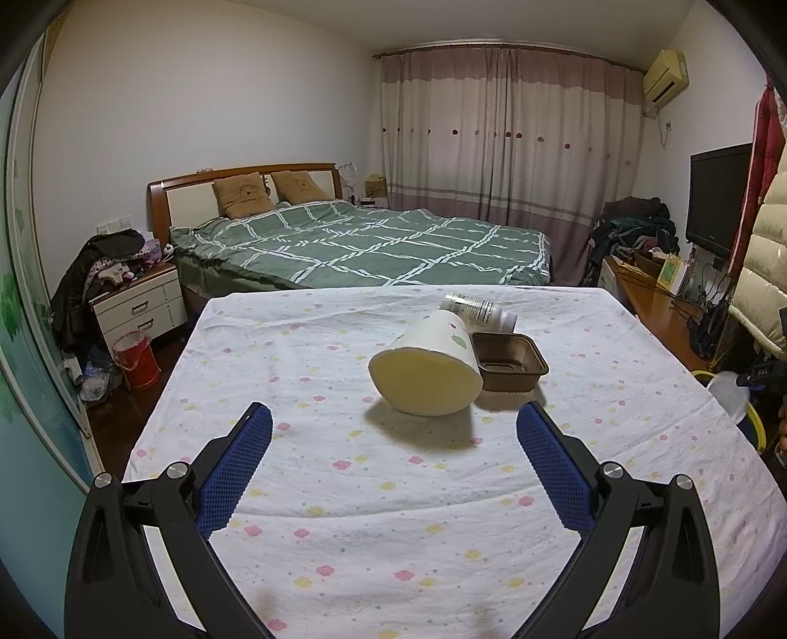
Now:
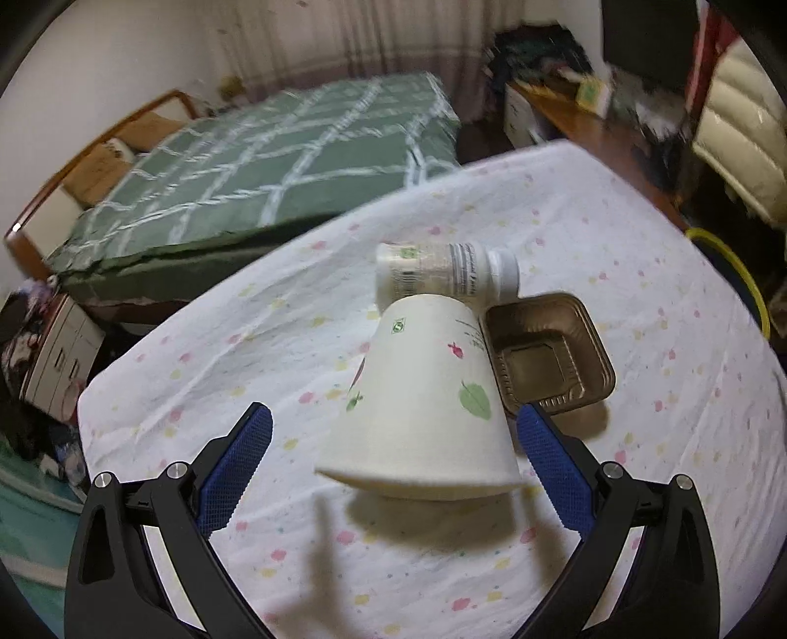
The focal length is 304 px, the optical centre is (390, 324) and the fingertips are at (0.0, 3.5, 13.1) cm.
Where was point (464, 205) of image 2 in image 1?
[506, 301]
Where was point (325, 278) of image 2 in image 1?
[415, 305]
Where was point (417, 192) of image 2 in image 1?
[480, 287]
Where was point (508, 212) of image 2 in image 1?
[533, 313]
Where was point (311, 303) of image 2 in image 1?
[402, 311]
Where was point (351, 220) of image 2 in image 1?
[438, 287]
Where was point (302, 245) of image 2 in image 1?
[406, 287]
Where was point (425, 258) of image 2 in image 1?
[468, 301]
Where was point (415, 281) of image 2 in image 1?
[460, 308]
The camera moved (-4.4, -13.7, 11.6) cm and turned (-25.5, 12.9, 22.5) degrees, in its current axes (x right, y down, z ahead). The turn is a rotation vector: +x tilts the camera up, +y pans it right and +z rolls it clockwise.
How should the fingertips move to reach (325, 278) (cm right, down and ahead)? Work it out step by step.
Same point in image 1: (415, 305)
Lens distortion: small
With the camera's turn undone = (415, 305) rotated by (25.5, -12.9, -22.5) degrees = (305, 162)
Shift in y = 162 - 278 = -116 px
Pixels from centre = 162 - 324 = -162 px
Depth = (focal length * move down - pixels from centre * move ahead) / shift = (304 * (-13.7) - (-162) * 11.6) / (-116) = (-4164.8 - (-1879.2)) / (-116) = -2285.6 / (-116) = 19.7 cm
Right of the camera = (x - centre x) * depth / focal length = (325 - 390) * 19.7 / 304 = -4.2 cm
Down from the camera = (y - centre y) * depth / focal length = (278 - 324) * 19.7 / 304 = -3.0 cm
From the fingertips = (right, down, depth) - fingertips = (-4.2, -3.0, 19.7) - (0.0, 3.5, 13.1) = (-4.2, -6.5, 6.6) cm
Would the fingertips close on that exact spot? no
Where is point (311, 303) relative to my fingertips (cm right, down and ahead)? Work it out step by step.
Same point in image 1: (402, 311)
Lens distortion: small
With the camera's turn undone = (402, 311) rotated by (25.5, -12.9, -22.5) degrees = (294, 175)
Shift in y = 175 - 303 = -128 px
Pixels from centre = 175 - 324 = -149 px
Depth = (focal length * move down - pixels from centre * move ahead) / shift = (304 * (-13.7) - (-149) * 11.6) / (-128) = (-4164.8 - (-1728.4)) / (-128) = -2436.4 / (-128) = 19.0 cm
Right of the camera ≈ -5.1 cm
Down from the camera ≈ -1.3 cm
From the fingertips = (right, down, depth) - fingertips = (-5.1, -1.3, 19.0) - (0.0, 3.5, 13.1) = (-5.1, -4.8, 5.9) cm
Would the fingertips close on that exact spot? no
